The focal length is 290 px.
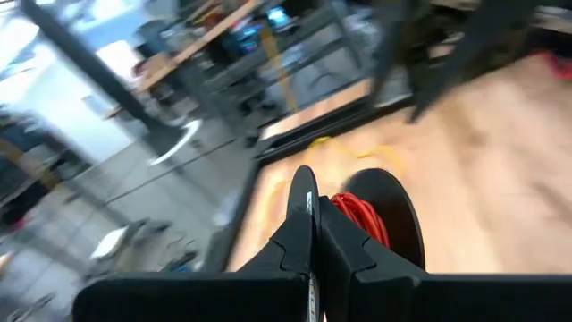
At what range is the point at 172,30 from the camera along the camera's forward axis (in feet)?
7.275

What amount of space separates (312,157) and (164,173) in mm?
3454

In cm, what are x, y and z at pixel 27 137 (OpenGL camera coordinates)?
(-183.2, 18.6, -200.7)

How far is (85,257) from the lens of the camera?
2.674 metres

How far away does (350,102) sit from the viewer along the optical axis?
596 millimetres

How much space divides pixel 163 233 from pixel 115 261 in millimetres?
436

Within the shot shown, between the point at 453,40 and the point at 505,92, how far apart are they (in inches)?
11.81

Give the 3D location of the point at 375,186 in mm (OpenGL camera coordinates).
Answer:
(40, -10, -132)

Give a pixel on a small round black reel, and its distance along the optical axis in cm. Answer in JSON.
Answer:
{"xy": [382, 214], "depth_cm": 12.4}

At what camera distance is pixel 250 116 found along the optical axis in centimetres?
315.1

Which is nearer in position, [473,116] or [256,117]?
[473,116]

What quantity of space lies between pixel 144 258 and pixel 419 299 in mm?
2681

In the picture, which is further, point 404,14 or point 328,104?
point 328,104

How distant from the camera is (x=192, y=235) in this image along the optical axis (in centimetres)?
214.9

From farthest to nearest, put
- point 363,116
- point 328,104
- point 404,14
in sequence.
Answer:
point 328,104 > point 363,116 > point 404,14

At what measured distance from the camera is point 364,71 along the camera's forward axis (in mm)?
2116

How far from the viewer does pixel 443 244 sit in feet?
0.983

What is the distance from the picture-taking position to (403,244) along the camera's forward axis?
0.114 m
